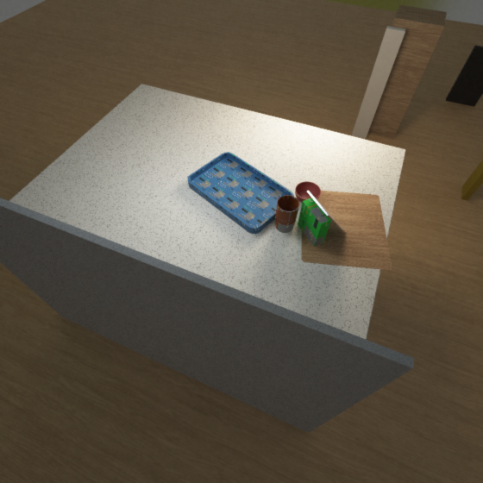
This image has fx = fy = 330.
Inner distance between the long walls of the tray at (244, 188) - 22.8 centimeters
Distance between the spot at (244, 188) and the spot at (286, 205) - 22.1 centimeters
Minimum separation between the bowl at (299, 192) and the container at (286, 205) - 7.8 centimeters
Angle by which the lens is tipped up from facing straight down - 35 deg
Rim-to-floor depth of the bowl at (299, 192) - 4.0 centimeters
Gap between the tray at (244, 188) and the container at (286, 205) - 1.0 centimeters
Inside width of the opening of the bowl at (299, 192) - 9.5 centimeters
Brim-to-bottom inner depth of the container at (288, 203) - 11.7 centimeters
